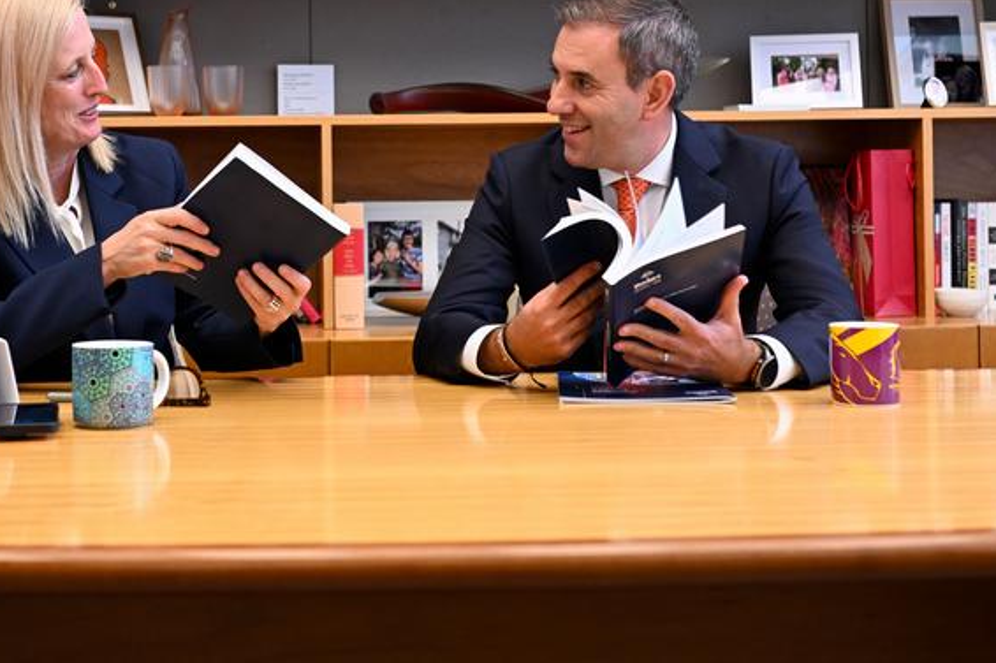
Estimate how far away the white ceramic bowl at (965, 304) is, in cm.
327.5
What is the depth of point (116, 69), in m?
3.438
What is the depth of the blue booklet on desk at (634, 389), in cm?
178.8
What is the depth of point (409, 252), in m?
3.535
